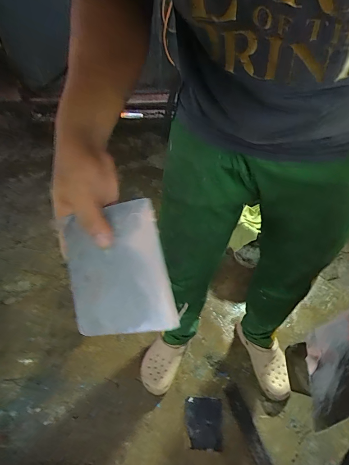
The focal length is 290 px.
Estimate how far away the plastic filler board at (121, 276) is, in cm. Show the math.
Edge pixels: (106, 206), (136, 333)
True size ≈ 13.4 cm
Size in pixels = √((136 − 106)² + (333 − 206)²) = 130 px
Distance from the camera = focal length × true size ÷ size in pixels = 290 × 13.4 ÷ 130 = 29.9 cm
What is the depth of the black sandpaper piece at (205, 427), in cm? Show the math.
Edge pixels: (203, 397), (203, 450)
True size ≈ 16.5 cm
Size in pixels = 450 − 397 = 53 px
Distance from the camera = focal length × true size ÷ size in pixels = 290 × 16.5 ÷ 53 = 90.3 cm
